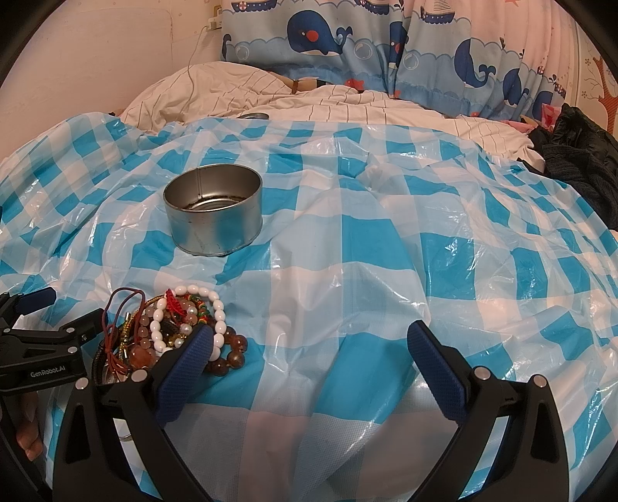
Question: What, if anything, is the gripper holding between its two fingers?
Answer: The gripper isn't holding anything between its fingers.

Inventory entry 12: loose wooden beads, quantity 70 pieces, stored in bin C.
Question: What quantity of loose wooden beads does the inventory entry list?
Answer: 70 pieces

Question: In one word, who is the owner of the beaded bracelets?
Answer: Unknown

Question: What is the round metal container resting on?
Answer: A blue and white checkered plastic sheet

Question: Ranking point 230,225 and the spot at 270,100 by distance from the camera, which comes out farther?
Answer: spot at 270,100

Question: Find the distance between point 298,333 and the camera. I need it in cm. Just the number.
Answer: 15.1

